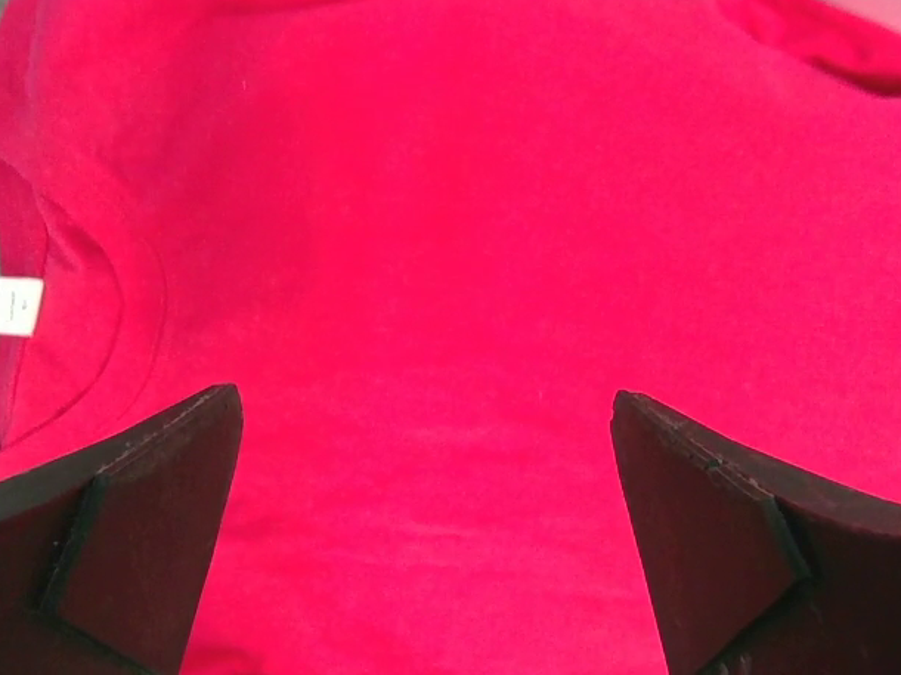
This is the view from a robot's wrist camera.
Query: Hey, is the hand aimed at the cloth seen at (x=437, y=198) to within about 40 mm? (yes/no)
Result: no
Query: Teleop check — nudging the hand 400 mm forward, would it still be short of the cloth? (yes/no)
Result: no
